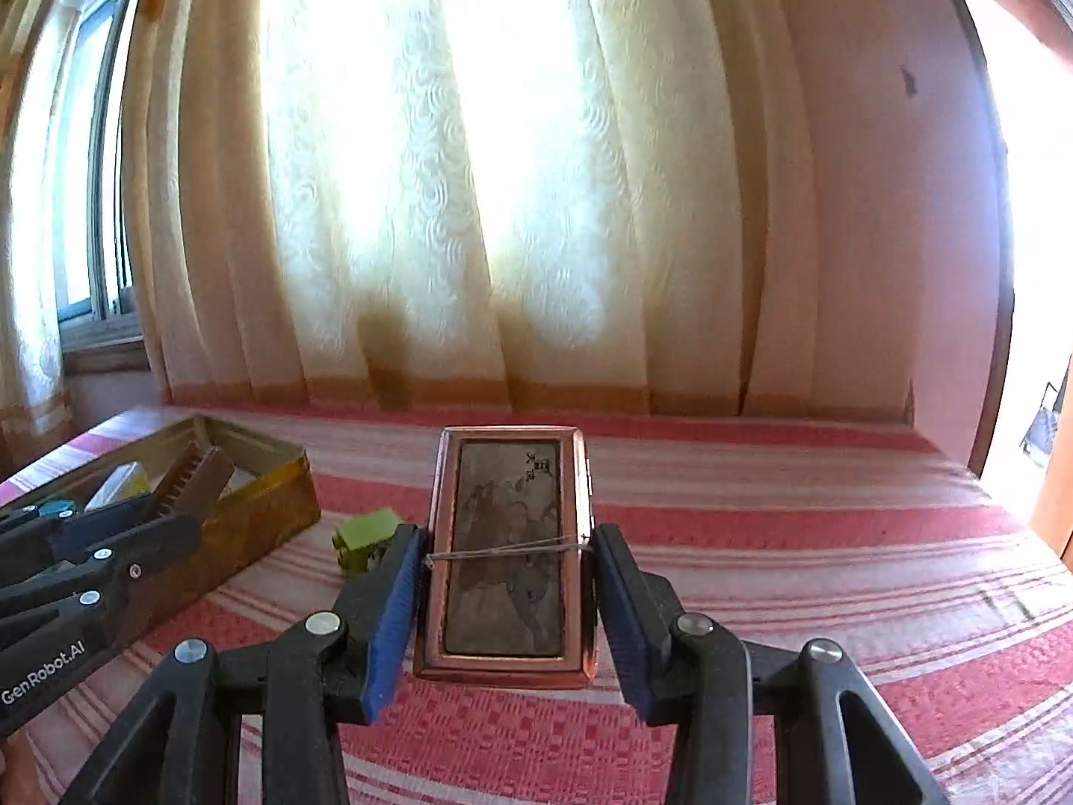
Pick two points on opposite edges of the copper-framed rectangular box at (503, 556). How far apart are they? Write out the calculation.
Actual size ≈ 3.8 cm
Edge pixels: (431, 555), (588, 558)
Size in the image = √((588 − 431)² + (558 − 555)²) = 157 px
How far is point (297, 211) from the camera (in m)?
0.43
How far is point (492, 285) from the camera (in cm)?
46.2
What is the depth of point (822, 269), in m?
0.38
